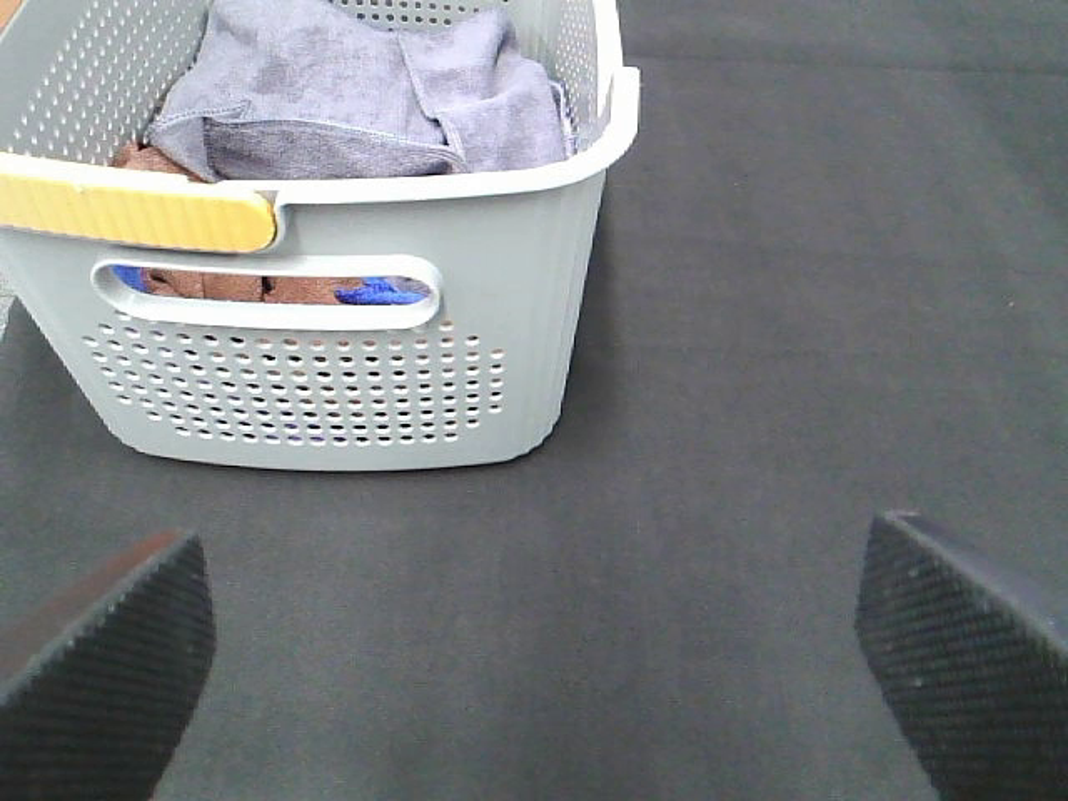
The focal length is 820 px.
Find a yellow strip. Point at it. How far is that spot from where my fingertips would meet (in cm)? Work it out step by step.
Where the fingertips would meet: pixel (530, 580), depth: about 12.1 cm
Yellow strip: pixel (134, 207), depth: about 25.9 cm
Ahead = object depth - fingertip depth = 25.9 - 12.1 = 13.8 cm
Right of the fingertips: about -12.3 cm
Down from the fingertips: about -8.0 cm
Distance = sqrt(ahead^2 + right^2 + down^2) = sqrt(13.8^2 + (-12.3)^2 + (-8.0)^2) = 20.1 cm
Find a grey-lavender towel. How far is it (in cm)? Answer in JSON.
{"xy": [359, 94], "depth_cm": 51.2}
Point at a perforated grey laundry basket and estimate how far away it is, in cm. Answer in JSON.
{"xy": [334, 386], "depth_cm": 34.6}
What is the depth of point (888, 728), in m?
0.349
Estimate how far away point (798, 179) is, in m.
0.579
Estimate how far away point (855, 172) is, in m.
0.587
